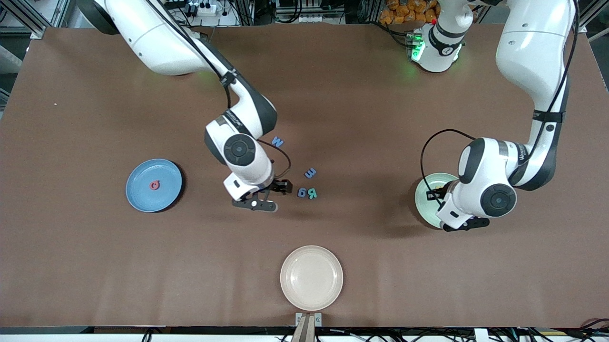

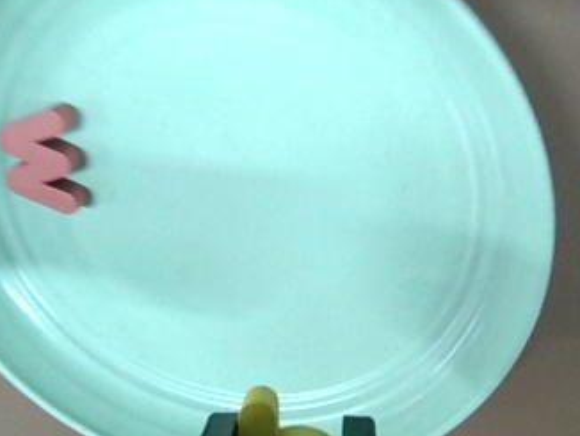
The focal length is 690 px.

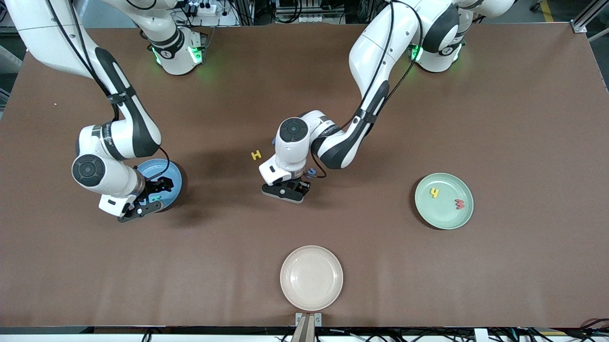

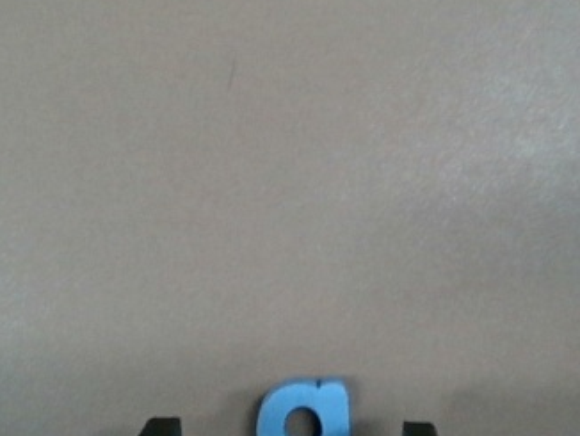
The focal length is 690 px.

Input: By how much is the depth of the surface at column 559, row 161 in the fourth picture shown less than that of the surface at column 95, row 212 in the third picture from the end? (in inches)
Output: 2.1
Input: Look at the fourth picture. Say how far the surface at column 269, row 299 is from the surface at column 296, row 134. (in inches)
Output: 1.8
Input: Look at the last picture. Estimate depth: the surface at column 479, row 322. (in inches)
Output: 7.3
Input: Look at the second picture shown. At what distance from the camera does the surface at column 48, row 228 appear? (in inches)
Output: 9.6
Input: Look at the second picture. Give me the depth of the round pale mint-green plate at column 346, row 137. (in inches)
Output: 8.2
